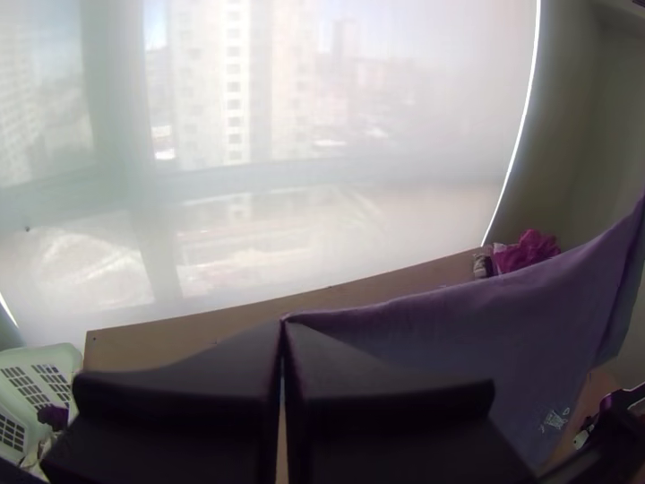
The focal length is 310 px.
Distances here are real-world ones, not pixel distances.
What is the direct line distance between the spot at x=335, y=200 and the spot at x=147, y=42?
=> 62.5 cm.
What is the direct line distance between the spot at x=434, y=254 and the spot at x=287, y=57?
=> 92.2 cm.
What is the direct line distance between the spot at x=382, y=258 and the spot at x=343, y=213?
=> 27.8 cm.
what is distance of the spot at x=335, y=200 to the camera
=> 86.1 cm.
